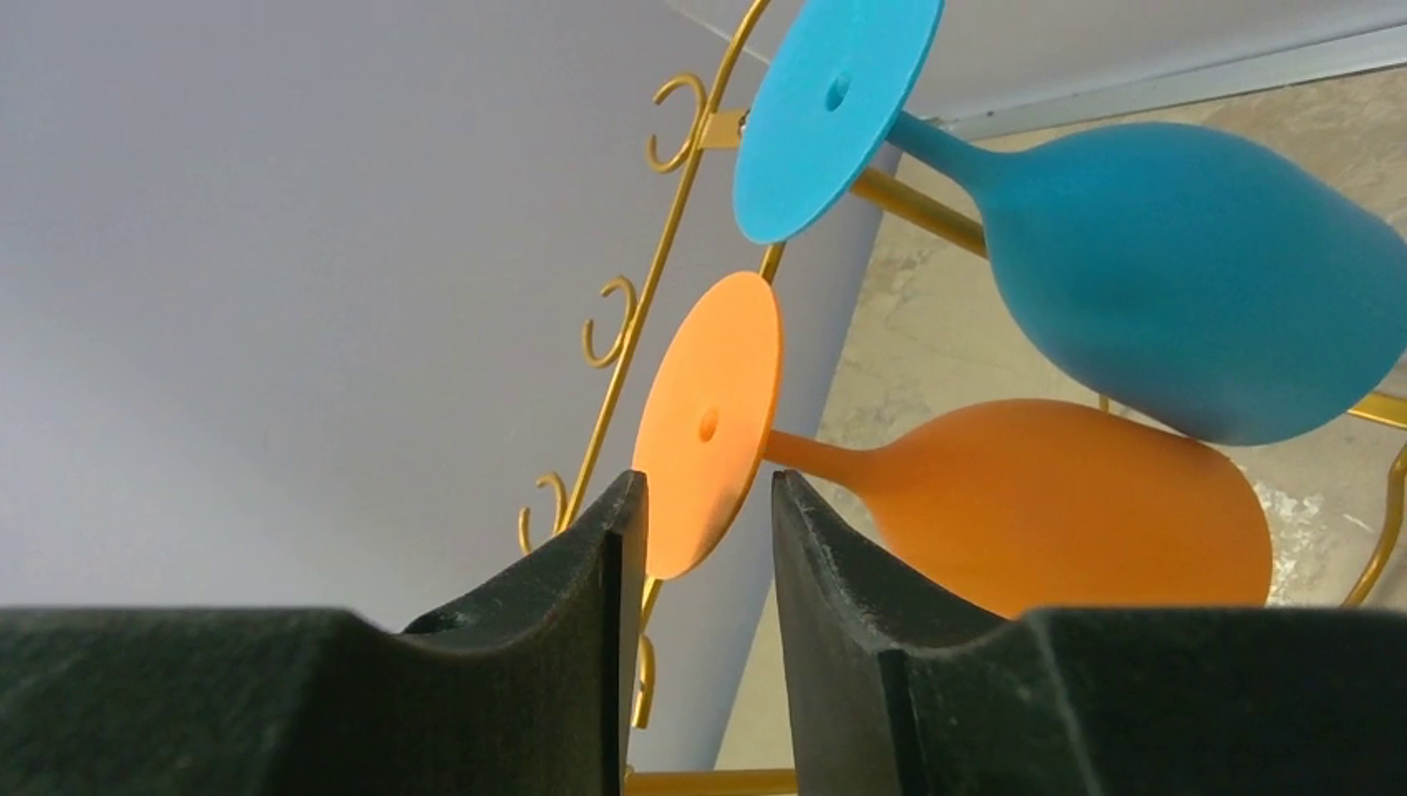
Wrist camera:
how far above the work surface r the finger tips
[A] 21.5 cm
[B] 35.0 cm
B
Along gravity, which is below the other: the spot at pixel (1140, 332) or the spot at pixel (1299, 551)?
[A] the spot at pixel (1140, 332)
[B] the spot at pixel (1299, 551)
B
